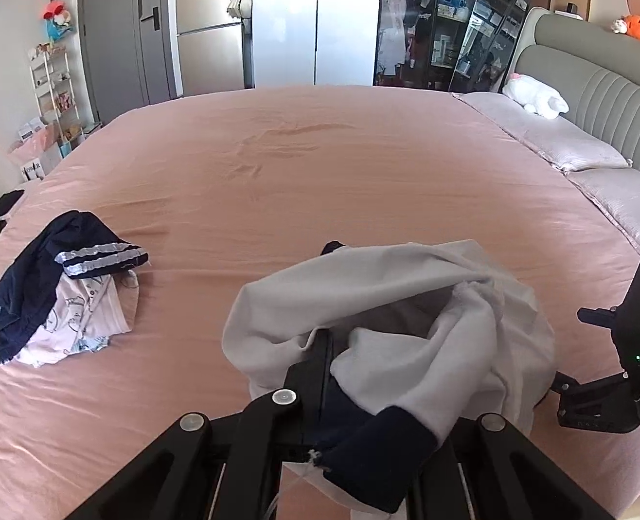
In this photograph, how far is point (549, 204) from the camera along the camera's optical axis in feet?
1.584

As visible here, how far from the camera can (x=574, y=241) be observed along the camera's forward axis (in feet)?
1.303

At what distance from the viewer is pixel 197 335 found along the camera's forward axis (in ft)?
0.931

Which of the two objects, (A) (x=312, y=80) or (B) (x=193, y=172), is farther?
(A) (x=312, y=80)

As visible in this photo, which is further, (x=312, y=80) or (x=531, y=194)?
(x=312, y=80)

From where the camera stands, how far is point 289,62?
159.9 cm

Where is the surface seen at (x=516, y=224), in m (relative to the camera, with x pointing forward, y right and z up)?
(0.424, 0.331, 0.060)

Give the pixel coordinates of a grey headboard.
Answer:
(636, 121)

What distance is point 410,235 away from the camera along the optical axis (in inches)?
15.74

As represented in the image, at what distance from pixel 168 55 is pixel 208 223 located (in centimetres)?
234.7

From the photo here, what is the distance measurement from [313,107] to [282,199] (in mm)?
519

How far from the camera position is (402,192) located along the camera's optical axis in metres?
0.479

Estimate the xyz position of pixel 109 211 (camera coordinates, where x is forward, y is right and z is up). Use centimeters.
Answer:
(45.2, -39.4, 8.9)

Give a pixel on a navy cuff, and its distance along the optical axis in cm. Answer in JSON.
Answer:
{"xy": [379, 457], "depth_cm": 5.8}

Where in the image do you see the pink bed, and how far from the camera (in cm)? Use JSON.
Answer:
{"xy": [320, 160], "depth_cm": 55.9}

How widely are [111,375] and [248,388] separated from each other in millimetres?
154

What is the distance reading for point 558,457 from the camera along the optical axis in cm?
16.9

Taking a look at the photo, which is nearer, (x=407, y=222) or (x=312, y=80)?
(x=407, y=222)

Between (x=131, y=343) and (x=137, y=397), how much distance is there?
66mm

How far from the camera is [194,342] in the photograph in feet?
0.910
